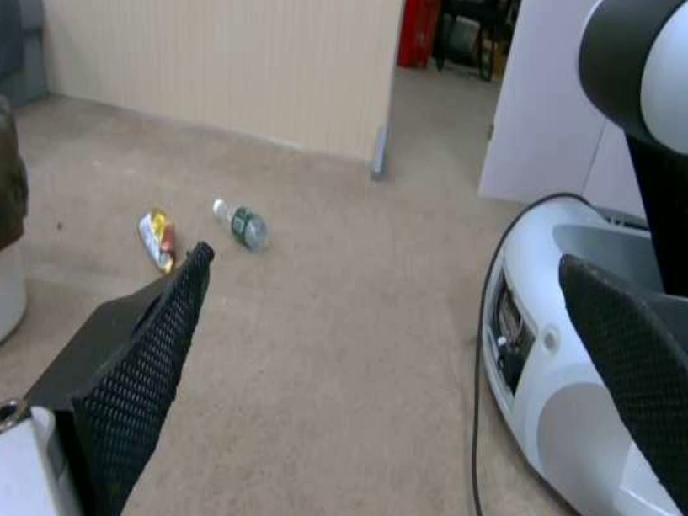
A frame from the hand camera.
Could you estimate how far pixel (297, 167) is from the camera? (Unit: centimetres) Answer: Approx. 142.9 centimetres.
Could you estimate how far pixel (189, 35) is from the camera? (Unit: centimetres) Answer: Approx. 146.2 centimetres.
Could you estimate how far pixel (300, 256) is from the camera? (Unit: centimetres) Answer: Approx. 100.9 centimetres.
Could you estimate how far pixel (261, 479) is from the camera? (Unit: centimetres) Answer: Approx. 56.4 centimetres.
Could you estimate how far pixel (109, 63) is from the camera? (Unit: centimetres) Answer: Approx. 150.8 centimetres.
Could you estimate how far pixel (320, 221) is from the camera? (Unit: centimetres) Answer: Approx. 115.5 centimetres.
